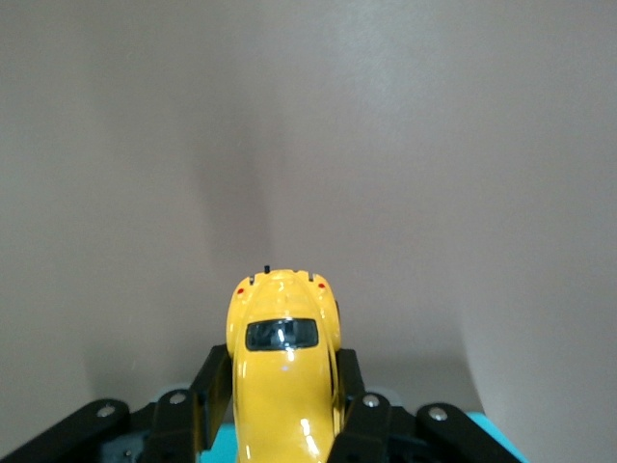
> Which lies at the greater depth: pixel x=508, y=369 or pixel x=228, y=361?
pixel x=508, y=369
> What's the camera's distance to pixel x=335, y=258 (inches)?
about 12.3 inches
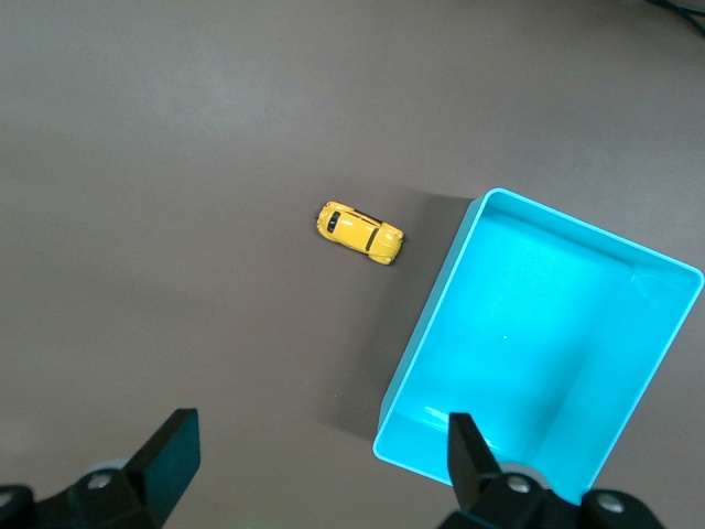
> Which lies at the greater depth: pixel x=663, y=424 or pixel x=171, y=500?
pixel x=663, y=424
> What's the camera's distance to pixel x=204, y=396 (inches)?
about 22.8 inches
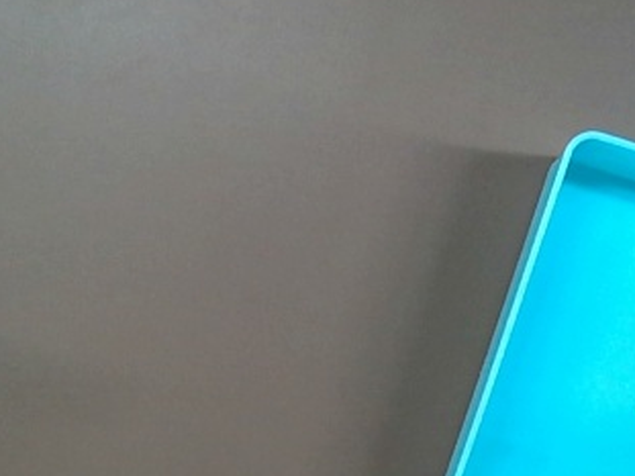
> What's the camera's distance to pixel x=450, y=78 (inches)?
about 20.7 inches
